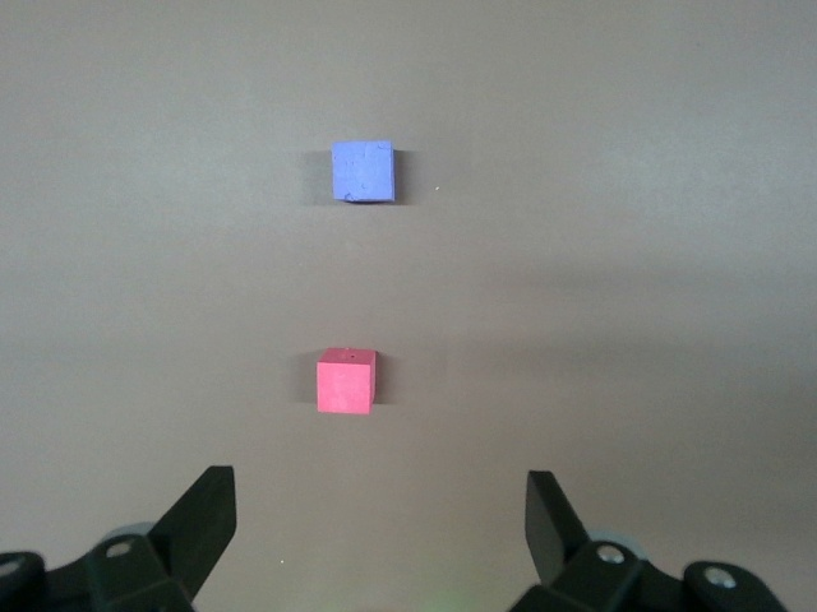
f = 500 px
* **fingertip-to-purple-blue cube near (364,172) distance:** 40.6 centimetres
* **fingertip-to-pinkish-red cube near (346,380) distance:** 39.5 centimetres
